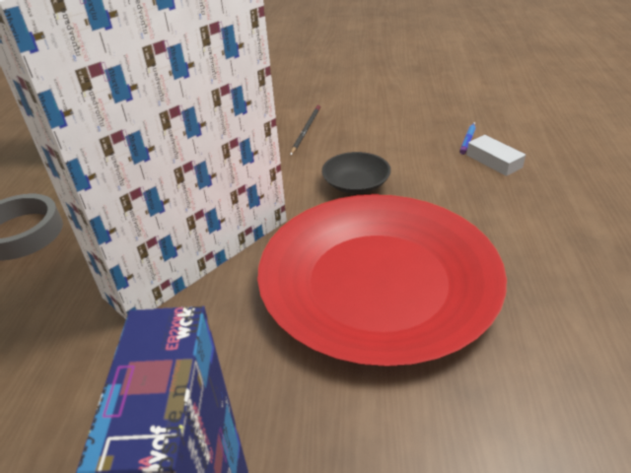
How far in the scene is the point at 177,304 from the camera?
1.679 feet

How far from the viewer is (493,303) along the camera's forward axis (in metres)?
0.467

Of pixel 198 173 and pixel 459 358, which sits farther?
pixel 198 173

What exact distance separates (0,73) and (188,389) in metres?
1.017

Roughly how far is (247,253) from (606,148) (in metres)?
0.492

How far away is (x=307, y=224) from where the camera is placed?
57.1cm

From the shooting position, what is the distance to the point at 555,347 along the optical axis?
452 mm

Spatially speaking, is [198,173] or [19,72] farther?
[198,173]

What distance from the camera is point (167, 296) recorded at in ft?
1.686

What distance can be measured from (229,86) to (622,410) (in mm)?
413

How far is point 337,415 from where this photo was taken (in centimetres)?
41.2

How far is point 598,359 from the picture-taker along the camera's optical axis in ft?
1.445

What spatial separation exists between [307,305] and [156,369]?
26.1 cm

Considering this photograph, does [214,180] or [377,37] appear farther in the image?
[377,37]

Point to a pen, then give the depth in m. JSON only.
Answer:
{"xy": [305, 129], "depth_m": 0.758}

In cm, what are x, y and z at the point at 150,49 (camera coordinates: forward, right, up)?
(39.4, -12.4, 14.0)

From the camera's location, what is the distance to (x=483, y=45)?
992mm

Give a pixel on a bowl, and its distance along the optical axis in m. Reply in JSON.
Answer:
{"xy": [356, 171], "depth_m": 0.671}

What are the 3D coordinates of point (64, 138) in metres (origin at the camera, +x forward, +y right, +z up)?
(0.374, -0.178, 0.070)

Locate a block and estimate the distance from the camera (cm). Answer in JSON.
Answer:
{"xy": [496, 155], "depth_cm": 65.8}

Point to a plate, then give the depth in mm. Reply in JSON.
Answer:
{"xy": [382, 280], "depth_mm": 519}
